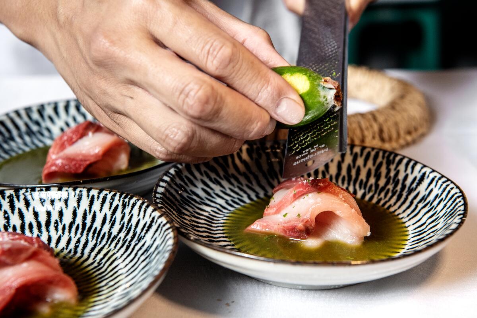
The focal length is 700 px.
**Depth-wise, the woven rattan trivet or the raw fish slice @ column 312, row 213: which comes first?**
raw fish slice

